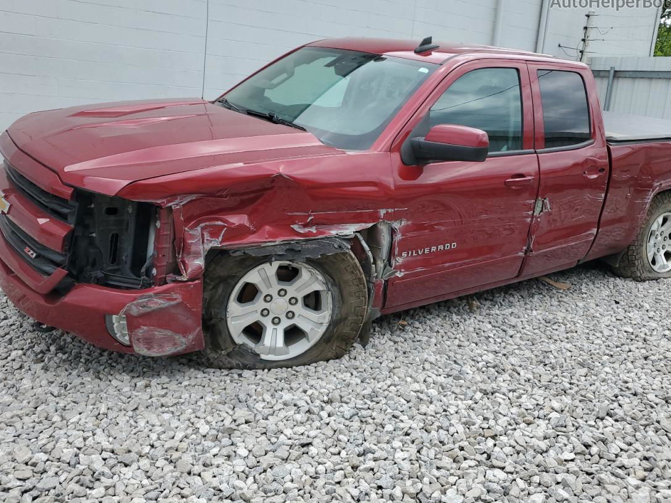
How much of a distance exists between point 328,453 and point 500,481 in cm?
76

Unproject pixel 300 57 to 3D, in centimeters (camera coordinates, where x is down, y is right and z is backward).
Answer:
(-139, -25, -451)

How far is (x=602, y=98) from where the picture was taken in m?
11.4

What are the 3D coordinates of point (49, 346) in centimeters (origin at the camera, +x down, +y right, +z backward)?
(52, -157, -351)

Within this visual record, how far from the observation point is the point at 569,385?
363 cm

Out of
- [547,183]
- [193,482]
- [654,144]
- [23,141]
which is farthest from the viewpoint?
[654,144]

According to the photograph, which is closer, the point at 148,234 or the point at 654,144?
the point at 148,234

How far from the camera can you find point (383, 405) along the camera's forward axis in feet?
10.6

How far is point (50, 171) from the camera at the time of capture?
298 centimetres

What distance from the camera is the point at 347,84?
3919mm

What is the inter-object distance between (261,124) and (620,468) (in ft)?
8.40

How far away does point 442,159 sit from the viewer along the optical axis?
345 cm

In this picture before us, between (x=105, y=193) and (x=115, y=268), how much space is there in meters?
0.42

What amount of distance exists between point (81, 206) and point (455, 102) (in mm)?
2208

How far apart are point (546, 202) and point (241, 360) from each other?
2.35 meters

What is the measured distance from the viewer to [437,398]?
3353 millimetres

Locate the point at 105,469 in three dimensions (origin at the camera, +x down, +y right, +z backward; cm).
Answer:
(88, -93, -259)

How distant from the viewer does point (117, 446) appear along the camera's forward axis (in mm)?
2732

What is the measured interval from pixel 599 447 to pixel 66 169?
2824 mm

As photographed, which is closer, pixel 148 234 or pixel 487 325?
pixel 148 234

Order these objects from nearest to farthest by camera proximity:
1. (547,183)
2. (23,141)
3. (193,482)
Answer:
(193,482)
(23,141)
(547,183)

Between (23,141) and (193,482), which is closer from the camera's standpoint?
(193,482)

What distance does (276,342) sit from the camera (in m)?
3.43
